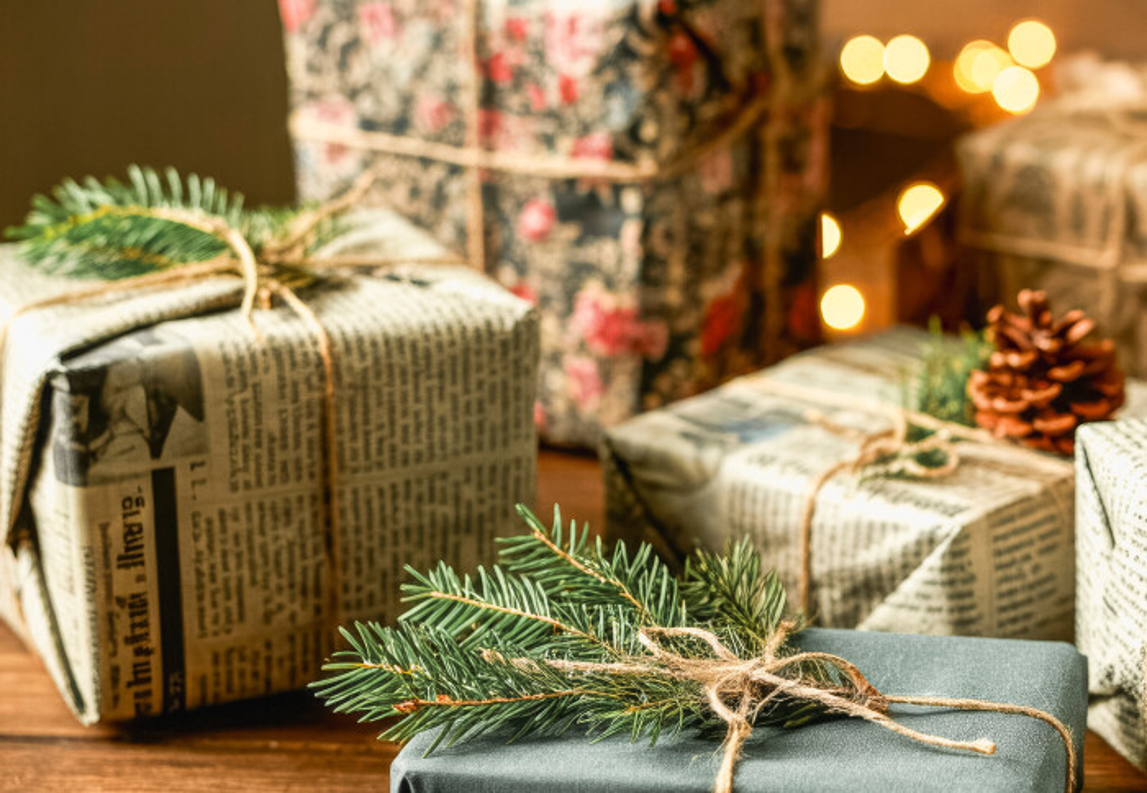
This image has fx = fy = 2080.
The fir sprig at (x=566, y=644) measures 6.3 cm across.
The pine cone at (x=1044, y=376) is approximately 5.5 cm in width.
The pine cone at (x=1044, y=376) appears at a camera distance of 72.1 cm.
